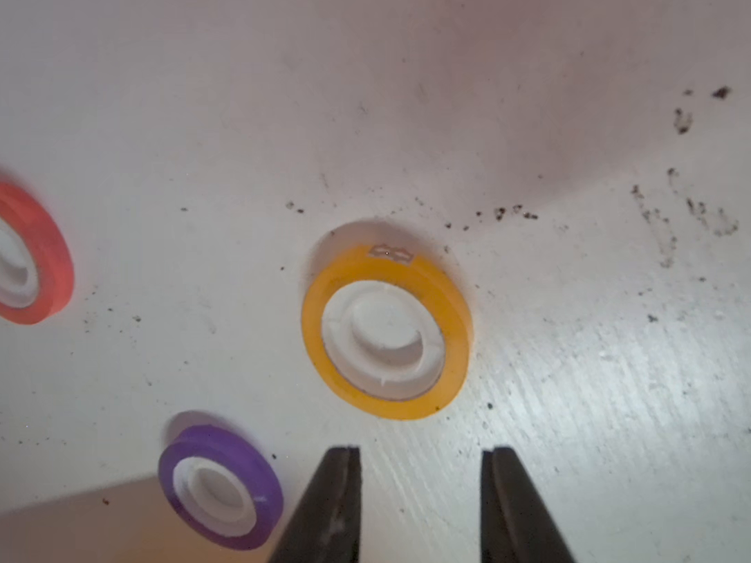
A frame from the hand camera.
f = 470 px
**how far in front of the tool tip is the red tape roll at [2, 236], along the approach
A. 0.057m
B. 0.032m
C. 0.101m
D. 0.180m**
C.

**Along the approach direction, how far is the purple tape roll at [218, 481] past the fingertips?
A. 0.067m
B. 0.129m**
A.

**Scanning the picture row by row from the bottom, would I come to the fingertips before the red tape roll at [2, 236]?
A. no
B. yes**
B.

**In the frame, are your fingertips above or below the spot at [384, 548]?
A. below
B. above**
B.

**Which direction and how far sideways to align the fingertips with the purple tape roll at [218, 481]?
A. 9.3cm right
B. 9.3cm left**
B.

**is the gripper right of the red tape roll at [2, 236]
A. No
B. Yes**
B.

